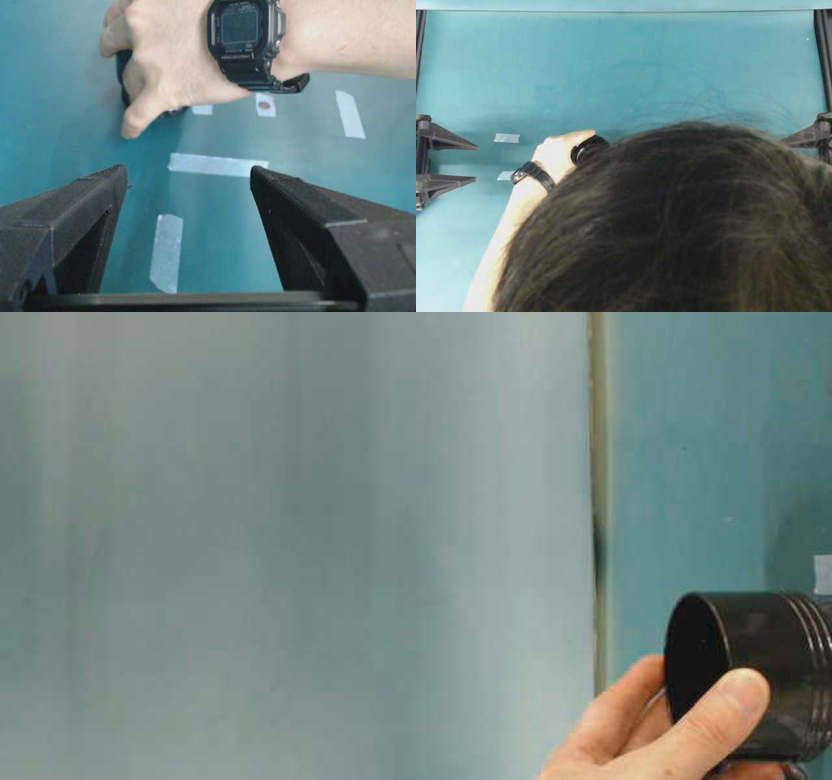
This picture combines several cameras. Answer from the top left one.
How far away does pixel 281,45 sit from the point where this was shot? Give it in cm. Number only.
21.9
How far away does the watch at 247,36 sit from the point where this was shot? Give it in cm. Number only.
21.4
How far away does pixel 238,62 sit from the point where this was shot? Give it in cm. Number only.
22.4
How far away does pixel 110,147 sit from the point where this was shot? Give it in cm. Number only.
33.1
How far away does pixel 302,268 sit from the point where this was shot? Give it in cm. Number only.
11.3
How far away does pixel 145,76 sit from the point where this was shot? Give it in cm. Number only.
27.1
